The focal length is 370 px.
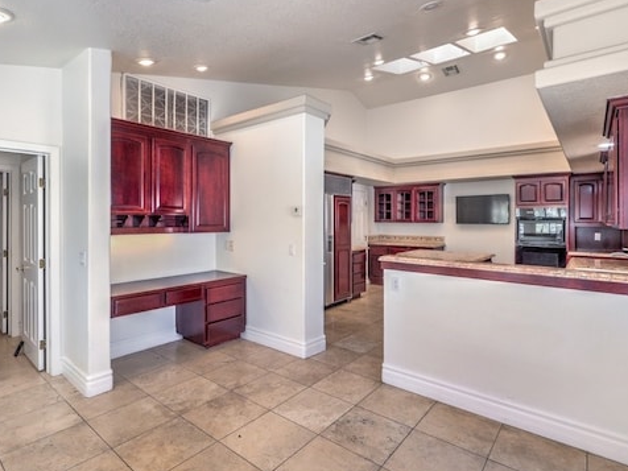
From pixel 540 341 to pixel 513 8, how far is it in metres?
2.66

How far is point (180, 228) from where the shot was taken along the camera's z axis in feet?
13.6

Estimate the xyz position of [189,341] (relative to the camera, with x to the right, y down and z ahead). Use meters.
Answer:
(-1.51, 1.27, 4.54)

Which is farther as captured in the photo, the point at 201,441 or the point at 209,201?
the point at 209,201

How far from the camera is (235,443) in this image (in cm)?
254

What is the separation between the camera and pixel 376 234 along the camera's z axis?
8428 millimetres

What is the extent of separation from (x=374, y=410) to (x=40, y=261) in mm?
3365

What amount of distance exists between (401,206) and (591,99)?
5491mm

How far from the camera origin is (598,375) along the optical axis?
246 cm

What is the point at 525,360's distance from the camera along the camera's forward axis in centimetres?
273

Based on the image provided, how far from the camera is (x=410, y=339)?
3303 mm

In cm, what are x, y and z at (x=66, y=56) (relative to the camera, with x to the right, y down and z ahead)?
(-213, -155, 313)

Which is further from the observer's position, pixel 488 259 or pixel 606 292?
pixel 488 259

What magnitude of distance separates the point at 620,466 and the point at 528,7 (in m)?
3.41

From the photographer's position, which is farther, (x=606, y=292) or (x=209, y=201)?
(x=209, y=201)

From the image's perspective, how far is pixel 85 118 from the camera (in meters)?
3.12

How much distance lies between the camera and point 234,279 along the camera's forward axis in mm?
4469

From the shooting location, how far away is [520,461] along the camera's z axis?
7.82ft

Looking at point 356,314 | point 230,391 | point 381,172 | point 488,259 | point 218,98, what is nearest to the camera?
point 230,391

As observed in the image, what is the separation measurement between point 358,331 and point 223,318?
1768mm

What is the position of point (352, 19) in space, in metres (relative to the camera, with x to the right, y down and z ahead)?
(0.31, -1.73, 2.92)

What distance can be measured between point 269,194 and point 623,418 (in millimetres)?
3487

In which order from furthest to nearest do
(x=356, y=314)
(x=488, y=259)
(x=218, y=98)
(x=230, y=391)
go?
(x=356, y=314) > (x=218, y=98) > (x=488, y=259) > (x=230, y=391)
